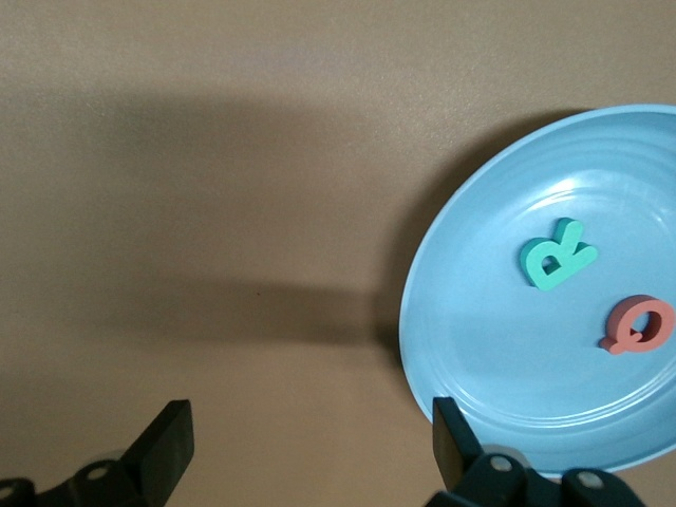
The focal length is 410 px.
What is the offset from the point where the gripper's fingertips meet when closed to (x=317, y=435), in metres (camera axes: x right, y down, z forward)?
(-0.003, 0.048, 0.080)

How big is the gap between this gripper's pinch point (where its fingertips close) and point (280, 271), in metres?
0.073

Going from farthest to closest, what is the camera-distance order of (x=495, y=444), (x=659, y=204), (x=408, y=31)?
1. (x=495, y=444)
2. (x=659, y=204)
3. (x=408, y=31)

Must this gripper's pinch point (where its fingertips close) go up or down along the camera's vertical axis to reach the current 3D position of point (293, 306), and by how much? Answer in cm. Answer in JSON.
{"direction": "up", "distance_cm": 3.2}

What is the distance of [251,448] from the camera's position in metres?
0.245

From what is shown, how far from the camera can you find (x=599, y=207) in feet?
0.665

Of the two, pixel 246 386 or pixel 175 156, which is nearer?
pixel 175 156

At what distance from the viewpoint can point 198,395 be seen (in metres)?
0.232

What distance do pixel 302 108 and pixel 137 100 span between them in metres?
0.075

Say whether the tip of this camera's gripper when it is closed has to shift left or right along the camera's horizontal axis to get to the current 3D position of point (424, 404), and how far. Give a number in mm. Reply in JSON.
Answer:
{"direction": "right", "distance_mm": 54}

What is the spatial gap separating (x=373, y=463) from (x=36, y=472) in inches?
7.99

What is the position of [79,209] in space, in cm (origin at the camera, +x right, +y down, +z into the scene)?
(-12.8, -2.2, 19.8)

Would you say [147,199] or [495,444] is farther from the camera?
[495,444]

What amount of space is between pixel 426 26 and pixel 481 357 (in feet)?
0.555

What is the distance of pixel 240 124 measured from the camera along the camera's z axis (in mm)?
190

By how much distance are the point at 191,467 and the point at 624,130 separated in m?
0.294

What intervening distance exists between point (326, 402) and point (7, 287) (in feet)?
0.589

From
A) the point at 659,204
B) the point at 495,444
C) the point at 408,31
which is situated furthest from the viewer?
the point at 495,444

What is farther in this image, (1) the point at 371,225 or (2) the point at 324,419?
(2) the point at 324,419

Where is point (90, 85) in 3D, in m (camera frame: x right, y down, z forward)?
(-0.112, -0.076, 0.182)

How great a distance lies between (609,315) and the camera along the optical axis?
0.724 feet

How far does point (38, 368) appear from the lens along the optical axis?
0.223 metres

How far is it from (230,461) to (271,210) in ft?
0.517

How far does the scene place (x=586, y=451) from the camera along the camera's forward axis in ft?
0.761

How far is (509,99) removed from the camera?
0.191 meters

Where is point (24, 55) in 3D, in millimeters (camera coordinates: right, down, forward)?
(-138, -87, 177)

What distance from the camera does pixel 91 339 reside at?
21.9 cm
